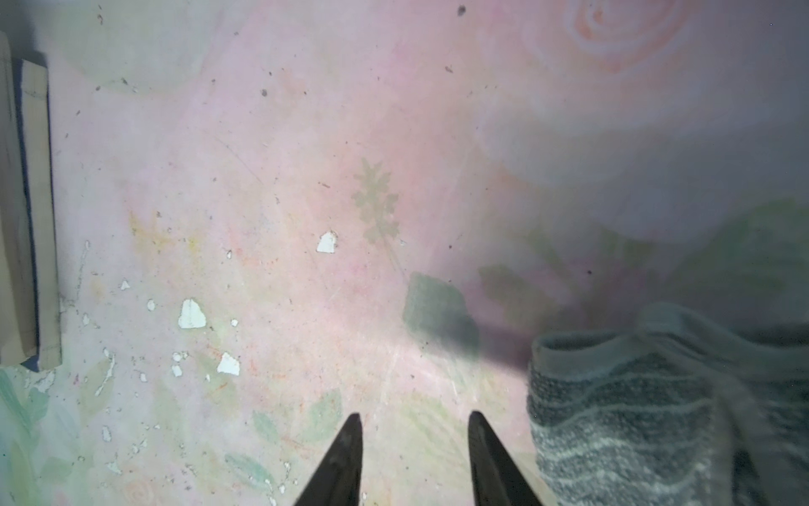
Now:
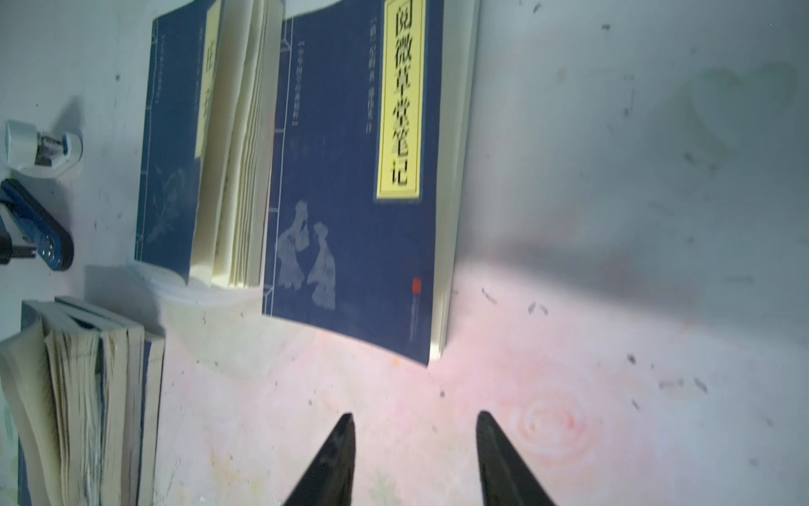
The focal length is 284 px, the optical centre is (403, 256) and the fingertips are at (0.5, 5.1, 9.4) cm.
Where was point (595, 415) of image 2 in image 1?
out of view
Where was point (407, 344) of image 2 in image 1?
out of view
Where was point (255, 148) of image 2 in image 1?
out of view
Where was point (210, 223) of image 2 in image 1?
out of view
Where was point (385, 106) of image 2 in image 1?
out of view
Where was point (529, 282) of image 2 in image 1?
out of view
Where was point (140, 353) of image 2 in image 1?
[7, 75]
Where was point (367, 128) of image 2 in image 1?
out of view
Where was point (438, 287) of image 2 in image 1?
out of view
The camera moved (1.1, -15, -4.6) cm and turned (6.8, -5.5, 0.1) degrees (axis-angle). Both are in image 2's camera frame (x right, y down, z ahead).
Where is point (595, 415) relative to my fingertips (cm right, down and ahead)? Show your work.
Same point in image 1: out of view, so can't triangulate
Depth by eye ≈ 13.8 cm
Right of the camera ≈ 9.3 cm
Down from the camera ≈ 7.2 cm
Offset = (right, down, depth) − fingertips = (9.3, 7.2, 13.8) − (0.5, 5.1, 9.4) = (8.8, 2.1, 4.4) cm
If I closed now, would that point be between the fingertips? no
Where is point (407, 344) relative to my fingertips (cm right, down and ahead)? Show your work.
Same point in image 1: out of view, so can't triangulate
Depth by eye ≈ 15.5 cm
Right of the camera ≈ 0.2 cm
Down from the camera ≈ 4.4 cm
Offset = (right, down, depth) − fingertips = (0.2, 4.4, 15.5) − (0.5, 5.1, 9.4) = (-0.3, -0.7, 6.1) cm
If I closed now, would that point be between the fingertips? no
